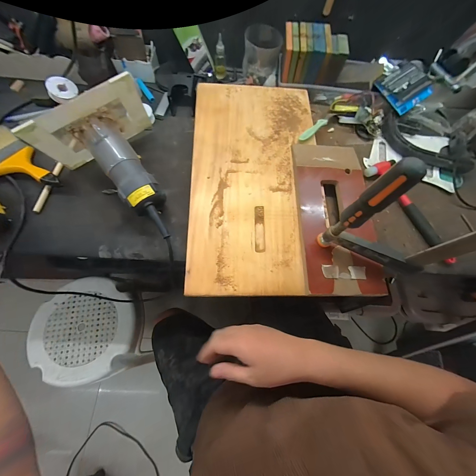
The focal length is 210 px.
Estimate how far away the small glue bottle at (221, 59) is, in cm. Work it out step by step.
Edges: (218, 33), (222, 80)
Real size ≈ 12.8 cm
Size in pixels = √((222 - 218)² + (80 - 33)²) = 47 px
Distance = focal length · real size / size in pixels = 210 · 12.8 / 47 = 57.2 cm
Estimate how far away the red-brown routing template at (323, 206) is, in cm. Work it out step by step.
Edges: (326, 145), (348, 296)
Real size ≈ 31.4 cm
Size in pixels = √((348 - 326)² + (296 - 145)²) = 153 px
Distance = focal length · real size / size in pixels = 210 · 31.4 / 153 = 43.1 cm
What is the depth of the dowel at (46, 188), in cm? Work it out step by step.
Edges: (60, 163), (35, 213)
Real size ≈ 12.0 cm
Size in pixels = √((60 - 35)² + (213 - 163)²) = 56 px
Distance = focal length · real size / size in pixels = 210 · 12.0 / 56 = 45.0 cm
